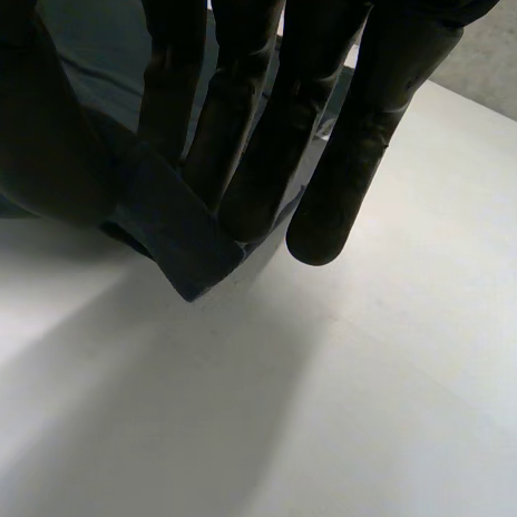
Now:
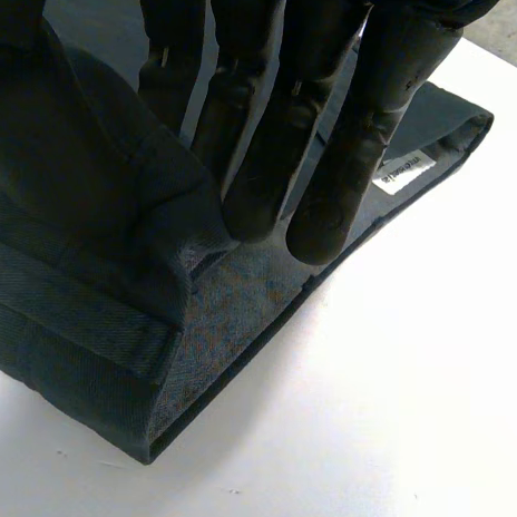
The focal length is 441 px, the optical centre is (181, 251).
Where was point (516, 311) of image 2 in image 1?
[409, 317]
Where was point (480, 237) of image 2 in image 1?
[379, 248]
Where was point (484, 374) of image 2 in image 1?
[372, 384]
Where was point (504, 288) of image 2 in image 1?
[399, 295]
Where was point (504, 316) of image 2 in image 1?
[397, 324]
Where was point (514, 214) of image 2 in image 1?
[414, 222]
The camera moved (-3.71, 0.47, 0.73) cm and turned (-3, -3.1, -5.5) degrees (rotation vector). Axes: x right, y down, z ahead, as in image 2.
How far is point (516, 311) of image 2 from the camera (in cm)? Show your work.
In image 1: (409, 317)
Lens distortion: too large to triangulate
Depth by eye ≈ 21.1 cm
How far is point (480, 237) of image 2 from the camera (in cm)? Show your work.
In image 1: (379, 248)
Lens distortion: small
Without the rotation = (379, 248) rotated by (3, 3.1, 5.5) degrees = (409, 245)
Disparity in x = 409 − 480 = -71 px
Pixels from centre = 409 − 181 = 228 px
Depth = (focal length × move right − pixels from centre × move ahead) ÷ disparity = (441 × (-3.71) − 228 × 0.73) ÷ (-71) = (-1636.11 − 166.44) ÷ (-71) = -1802.55 ÷ (-71) = 25.4 cm
